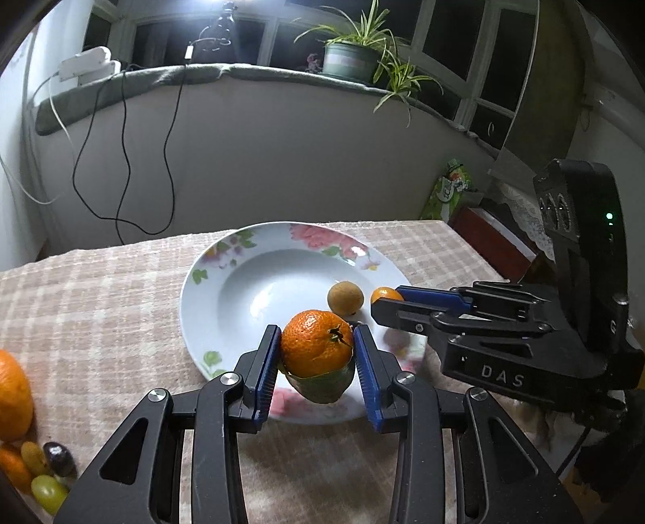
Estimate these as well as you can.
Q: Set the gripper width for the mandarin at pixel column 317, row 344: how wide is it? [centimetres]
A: Best guess: 3.2 centimetres.
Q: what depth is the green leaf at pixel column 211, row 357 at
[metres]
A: The depth is 0.124 metres.
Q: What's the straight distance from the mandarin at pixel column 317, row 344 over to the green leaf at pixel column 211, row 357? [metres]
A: They're about 0.067 metres apart.
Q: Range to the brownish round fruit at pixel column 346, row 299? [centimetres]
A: Around 18.4 centimetres.
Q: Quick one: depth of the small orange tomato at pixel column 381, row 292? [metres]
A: 0.162 metres from the camera.
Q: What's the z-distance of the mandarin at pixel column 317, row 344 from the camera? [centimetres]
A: Looks like 9.8 centimetres.
